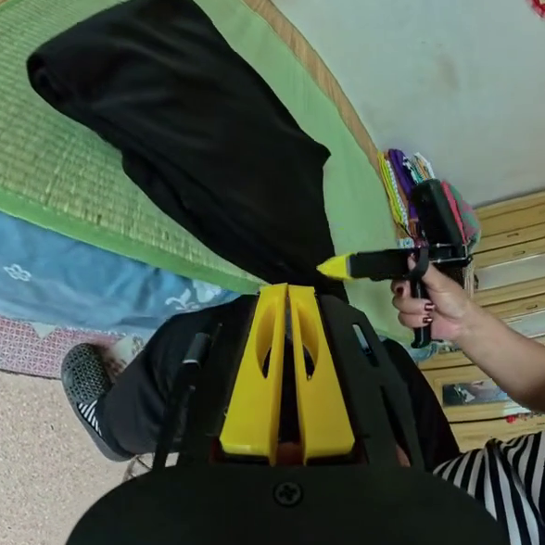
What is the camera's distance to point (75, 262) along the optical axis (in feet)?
0.72

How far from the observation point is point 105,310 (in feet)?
0.97

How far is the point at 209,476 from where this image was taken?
46mm

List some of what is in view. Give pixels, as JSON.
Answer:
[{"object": "black pants", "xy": [194, 121]}, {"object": "dark shoe", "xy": [85, 390]}]

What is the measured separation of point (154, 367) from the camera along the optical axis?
31.8 centimetres

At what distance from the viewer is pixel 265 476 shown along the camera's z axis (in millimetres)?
47

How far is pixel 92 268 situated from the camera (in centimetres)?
23.2
